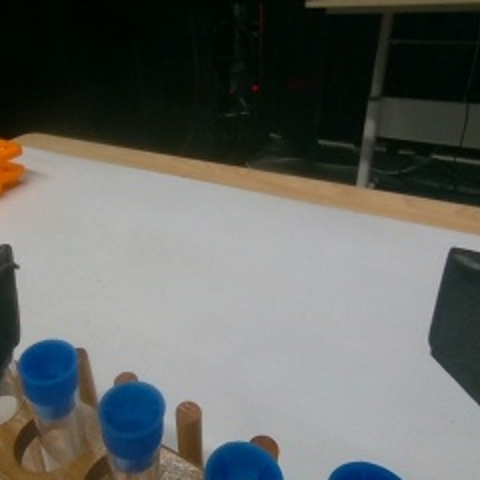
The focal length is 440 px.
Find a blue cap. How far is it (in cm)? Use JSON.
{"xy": [49, 359], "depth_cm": 12.5}
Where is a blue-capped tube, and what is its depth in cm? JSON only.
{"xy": [131, 409], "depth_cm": 10.8}
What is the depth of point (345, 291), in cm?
32.4
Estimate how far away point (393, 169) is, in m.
1.913
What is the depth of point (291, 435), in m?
0.228
